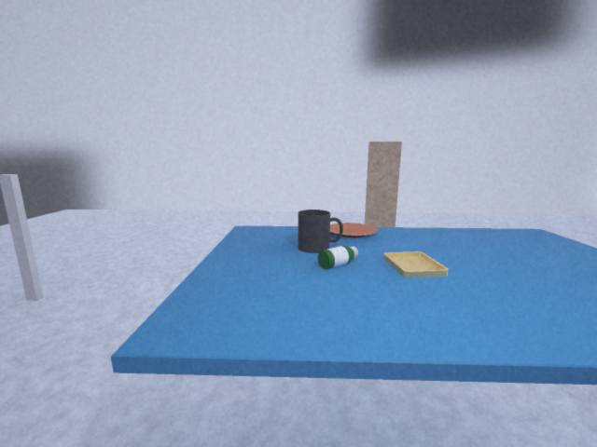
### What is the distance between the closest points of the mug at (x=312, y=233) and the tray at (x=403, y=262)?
12.6cm

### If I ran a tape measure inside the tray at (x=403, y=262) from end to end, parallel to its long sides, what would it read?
12.0cm

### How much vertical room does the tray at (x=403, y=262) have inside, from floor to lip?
1.1cm

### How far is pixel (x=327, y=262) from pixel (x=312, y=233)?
13.3cm

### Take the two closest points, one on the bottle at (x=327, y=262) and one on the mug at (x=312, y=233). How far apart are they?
7.0cm

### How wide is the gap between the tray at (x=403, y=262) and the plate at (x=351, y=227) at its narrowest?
15.8cm

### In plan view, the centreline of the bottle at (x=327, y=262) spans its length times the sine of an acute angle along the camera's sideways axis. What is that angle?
54°

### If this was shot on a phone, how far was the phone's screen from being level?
76°

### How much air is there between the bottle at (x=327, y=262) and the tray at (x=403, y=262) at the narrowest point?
7.3cm

